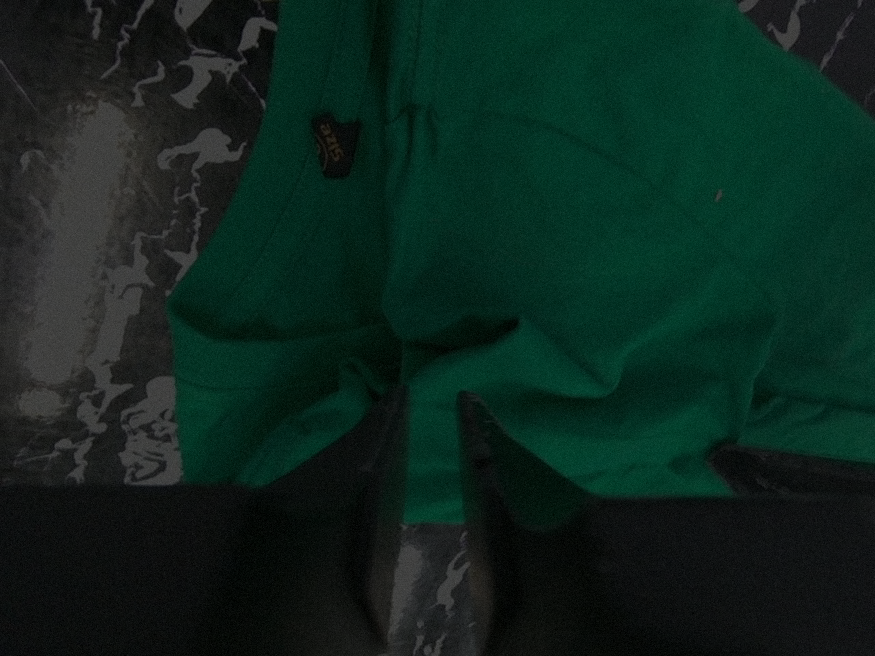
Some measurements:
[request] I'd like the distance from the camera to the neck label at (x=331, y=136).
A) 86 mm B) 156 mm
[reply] B) 156 mm
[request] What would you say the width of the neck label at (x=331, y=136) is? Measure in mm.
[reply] 11 mm
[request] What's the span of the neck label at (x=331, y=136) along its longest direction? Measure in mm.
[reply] 16 mm
